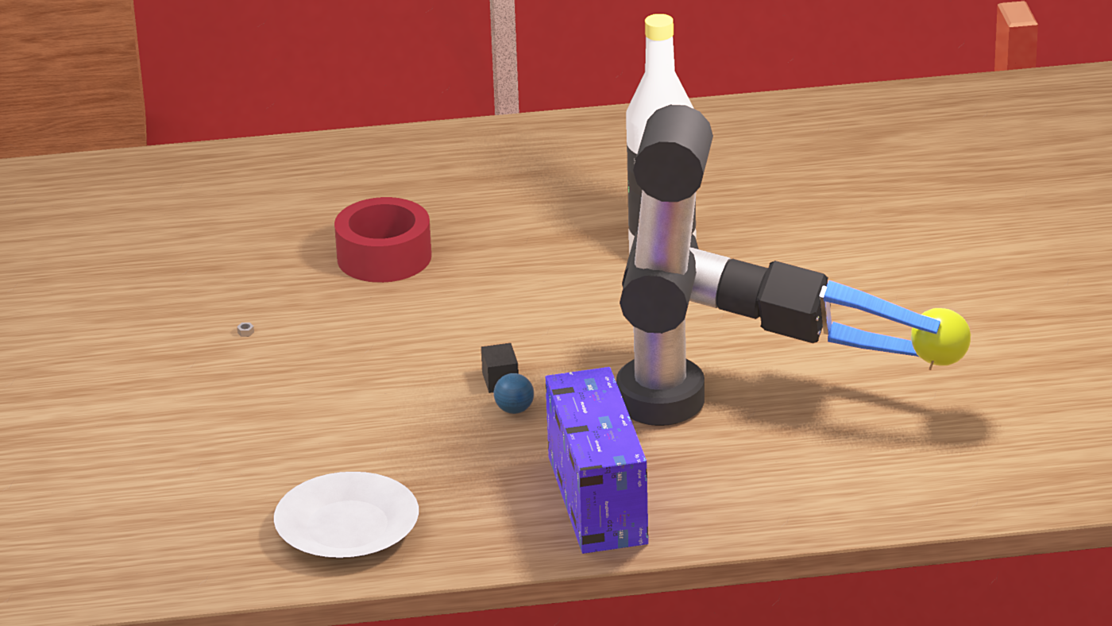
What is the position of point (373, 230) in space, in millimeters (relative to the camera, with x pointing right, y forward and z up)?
(-209, 3857, 94)

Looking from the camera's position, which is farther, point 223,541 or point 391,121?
point 391,121

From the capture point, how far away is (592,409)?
11.094 ft

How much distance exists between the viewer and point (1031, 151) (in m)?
3.993

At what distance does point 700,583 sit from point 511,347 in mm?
403

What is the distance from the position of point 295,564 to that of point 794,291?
588 millimetres

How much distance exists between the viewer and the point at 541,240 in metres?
3.856

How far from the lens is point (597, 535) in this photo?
3340mm

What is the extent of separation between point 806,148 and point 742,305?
559mm

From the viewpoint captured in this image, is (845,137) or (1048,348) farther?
(845,137)

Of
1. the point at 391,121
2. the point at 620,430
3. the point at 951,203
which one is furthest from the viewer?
the point at 391,121

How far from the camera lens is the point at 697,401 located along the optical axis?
3.537 m

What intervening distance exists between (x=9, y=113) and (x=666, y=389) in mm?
2230

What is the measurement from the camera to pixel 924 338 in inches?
135.76

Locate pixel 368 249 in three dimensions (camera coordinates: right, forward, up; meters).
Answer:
(-0.209, 3.768, 0.071)

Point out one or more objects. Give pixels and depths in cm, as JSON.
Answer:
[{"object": "box", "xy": [596, 460], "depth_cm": 330.7}, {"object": "nut", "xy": [245, 330], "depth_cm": 369.9}]

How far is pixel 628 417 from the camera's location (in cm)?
336.8

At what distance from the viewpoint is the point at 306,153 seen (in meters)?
4.040
